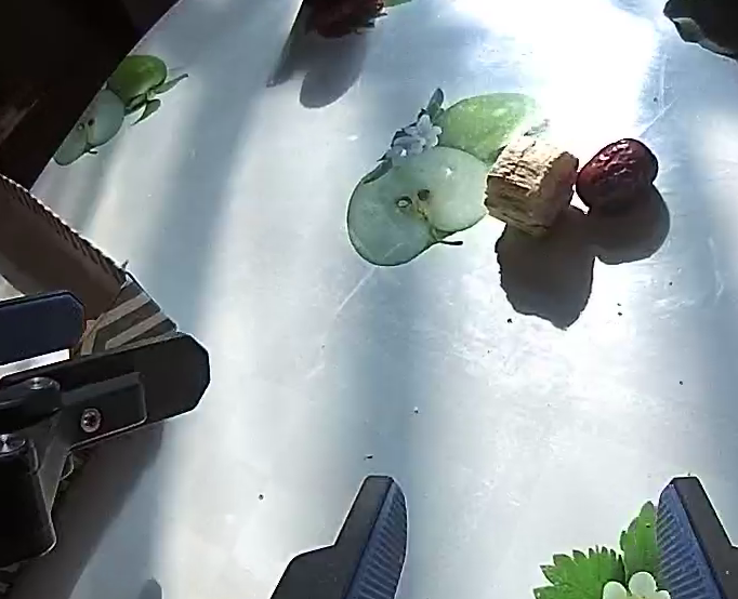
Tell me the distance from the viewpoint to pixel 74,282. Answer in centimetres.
31.0
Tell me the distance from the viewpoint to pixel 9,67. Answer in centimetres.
170.0
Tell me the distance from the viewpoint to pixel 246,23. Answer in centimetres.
41.0
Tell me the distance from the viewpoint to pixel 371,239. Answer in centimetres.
24.9
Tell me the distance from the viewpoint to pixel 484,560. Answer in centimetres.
16.6
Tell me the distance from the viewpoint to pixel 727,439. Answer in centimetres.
15.2
